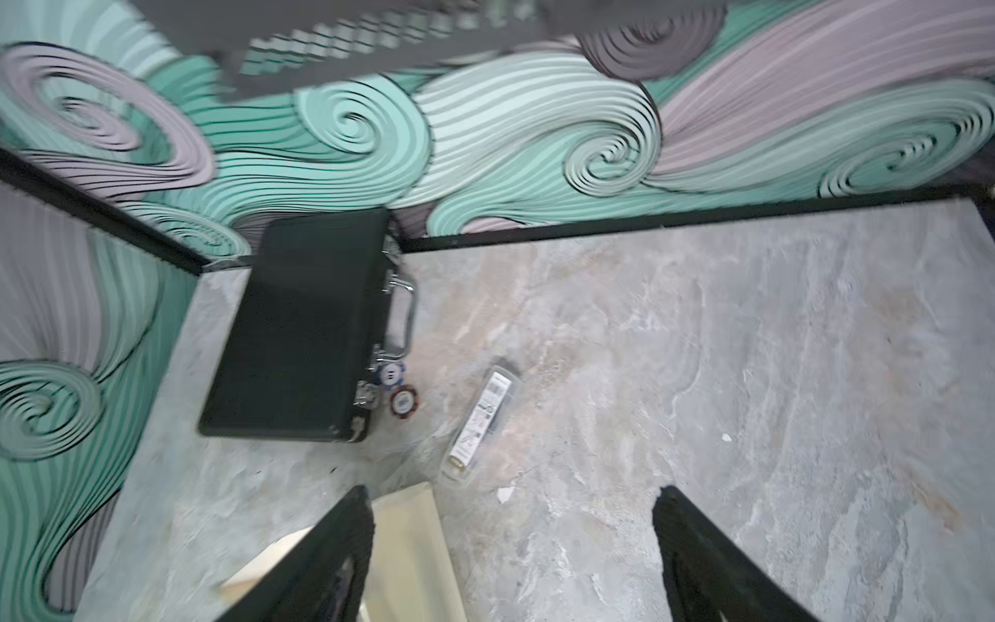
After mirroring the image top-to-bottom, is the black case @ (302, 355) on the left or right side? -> left
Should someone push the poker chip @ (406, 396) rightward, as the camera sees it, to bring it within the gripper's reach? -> yes
